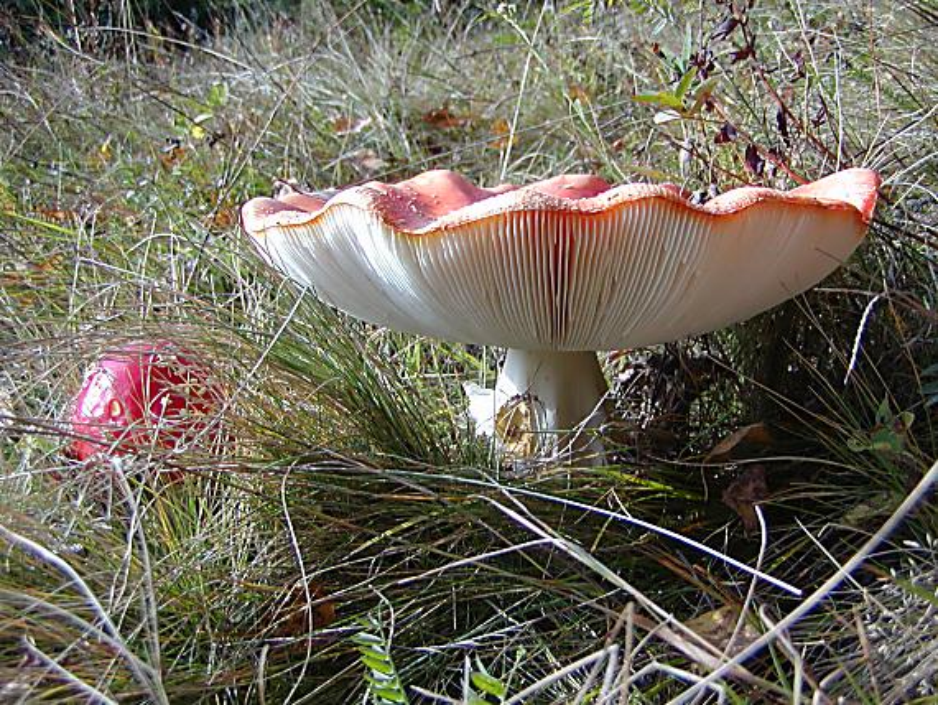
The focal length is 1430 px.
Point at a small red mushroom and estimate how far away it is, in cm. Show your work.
Location: (140, 401)
Endpoints: (71, 427), (206, 376)
Size in pixels = sqrt((206 - 71)**2 + (427 - 376)**2) = 144 px
Actual size ~ 4.4 cm
Depth = focal length * actual size / size in pixels = 1430 * 4.4 / 144 = 43.7 cm
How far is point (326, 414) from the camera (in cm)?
43.1
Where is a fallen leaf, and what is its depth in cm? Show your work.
Location: (723, 628)
Endpoints: (685, 621), (757, 638)
Size in pixels = sqrt((757 - 685)**2 + (638 - 621)**2) = 74 px
Actual size ~ 1.9 cm
Depth = focal length * actual size / size in pixels = 1430 * 1.9 / 74 = 36.7 cm
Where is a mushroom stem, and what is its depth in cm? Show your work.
Location: (555, 401)
Endpoints: (506, 358), (603, 455)
Size in pixels = sqrt((603 - 506)**2 + (455 - 358)**2) = 137 px
Actual size ~ 4.2 cm
Depth = focal length * actual size / size in pixels = 1430 * 4.2 / 137 = 43.8 cm
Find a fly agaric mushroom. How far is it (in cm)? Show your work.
Location: (558, 267)
Endpoints: (272, 262), (854, 247)
Size in pixels = sqrt((854 - 272)**2 + (262 - 247)**2) = 582 px
Actual size ~ 15.2 cm
Depth = focal length * actual size / size in pixels = 1430 * 15.2 / 582 = 37.3 cm
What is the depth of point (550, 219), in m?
0.350
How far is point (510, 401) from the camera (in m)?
0.435
